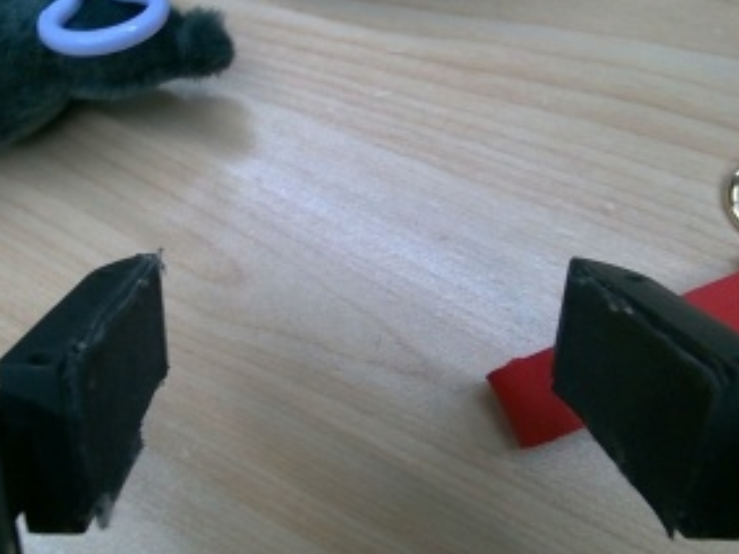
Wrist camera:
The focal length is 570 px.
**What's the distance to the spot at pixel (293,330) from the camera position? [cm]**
About 12.9 cm from the camera.

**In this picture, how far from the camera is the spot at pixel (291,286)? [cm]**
Maybe 13.3 cm.

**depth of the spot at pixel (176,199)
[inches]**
Estimated at 5.5 in.

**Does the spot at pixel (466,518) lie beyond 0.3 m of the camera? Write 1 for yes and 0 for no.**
0

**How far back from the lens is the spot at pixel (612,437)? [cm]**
About 8.5 cm.

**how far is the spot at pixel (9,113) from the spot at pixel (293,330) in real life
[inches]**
I'd say 3.1 in.

